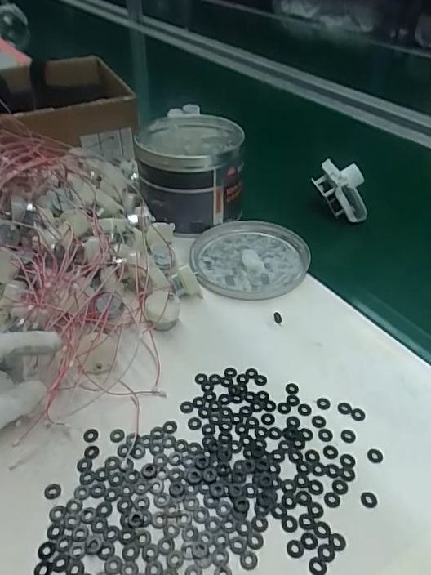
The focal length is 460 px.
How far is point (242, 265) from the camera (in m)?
0.516
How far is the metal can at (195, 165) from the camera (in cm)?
57.8
